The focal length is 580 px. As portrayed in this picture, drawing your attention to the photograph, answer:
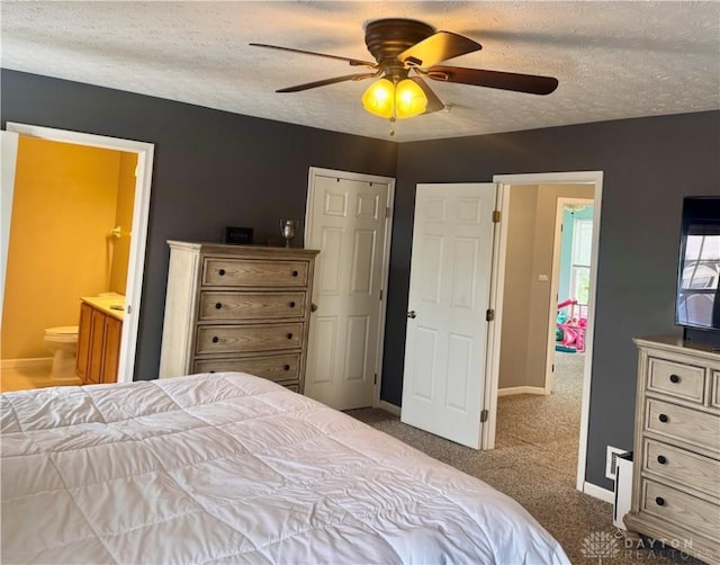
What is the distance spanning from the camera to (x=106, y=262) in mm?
6125

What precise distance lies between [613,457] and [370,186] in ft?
9.53

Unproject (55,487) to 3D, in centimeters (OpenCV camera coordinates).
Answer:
(-82, 55, 155)

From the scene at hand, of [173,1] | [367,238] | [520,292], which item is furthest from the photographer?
[520,292]

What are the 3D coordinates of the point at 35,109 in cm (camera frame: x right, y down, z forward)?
(-202, -107, 359)

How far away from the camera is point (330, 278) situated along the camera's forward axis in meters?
5.00

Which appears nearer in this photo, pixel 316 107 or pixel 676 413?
pixel 676 413

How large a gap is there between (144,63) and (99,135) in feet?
2.80

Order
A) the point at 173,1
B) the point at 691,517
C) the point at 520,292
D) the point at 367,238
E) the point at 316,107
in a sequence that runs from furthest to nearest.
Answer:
the point at 520,292
the point at 367,238
the point at 316,107
the point at 691,517
the point at 173,1

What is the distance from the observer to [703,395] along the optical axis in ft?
9.34

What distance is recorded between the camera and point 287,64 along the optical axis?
9.75ft

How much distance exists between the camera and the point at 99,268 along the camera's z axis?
6.09 metres

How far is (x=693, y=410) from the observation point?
9.48 ft

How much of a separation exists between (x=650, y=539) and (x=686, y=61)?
8.04 feet

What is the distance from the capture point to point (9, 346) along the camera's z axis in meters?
5.66

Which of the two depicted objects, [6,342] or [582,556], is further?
[6,342]

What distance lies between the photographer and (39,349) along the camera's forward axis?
5.83m

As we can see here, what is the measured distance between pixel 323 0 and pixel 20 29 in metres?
1.61

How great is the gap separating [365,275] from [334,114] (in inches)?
61.6

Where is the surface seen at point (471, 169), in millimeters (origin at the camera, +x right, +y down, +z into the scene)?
(898, -907, 4629)

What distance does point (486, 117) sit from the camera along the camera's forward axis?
393 cm

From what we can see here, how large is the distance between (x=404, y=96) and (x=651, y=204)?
6.86ft
